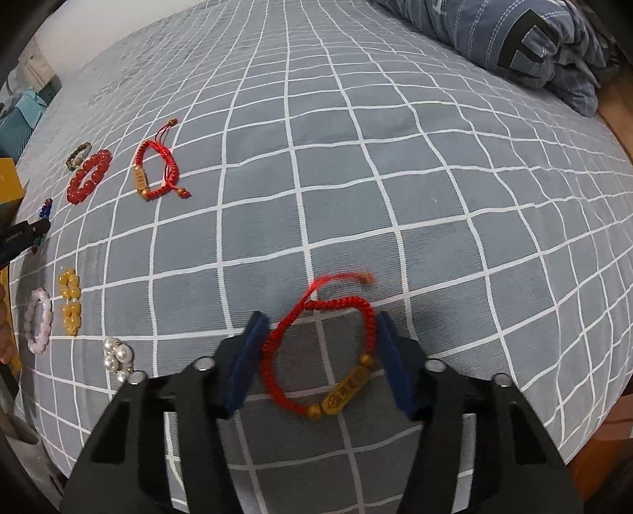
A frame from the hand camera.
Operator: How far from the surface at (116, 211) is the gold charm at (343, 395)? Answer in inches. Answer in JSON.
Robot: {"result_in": 8.0}
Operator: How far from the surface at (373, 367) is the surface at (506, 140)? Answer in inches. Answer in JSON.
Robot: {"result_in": 8.4}
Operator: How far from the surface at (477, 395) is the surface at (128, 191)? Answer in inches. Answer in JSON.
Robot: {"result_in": 9.7}
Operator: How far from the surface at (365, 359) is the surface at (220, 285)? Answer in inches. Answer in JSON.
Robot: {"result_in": 3.2}
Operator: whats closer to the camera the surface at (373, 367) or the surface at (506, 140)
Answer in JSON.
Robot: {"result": "surface at (373, 367)"}
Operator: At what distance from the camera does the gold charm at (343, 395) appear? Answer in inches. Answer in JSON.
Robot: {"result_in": 3.9}
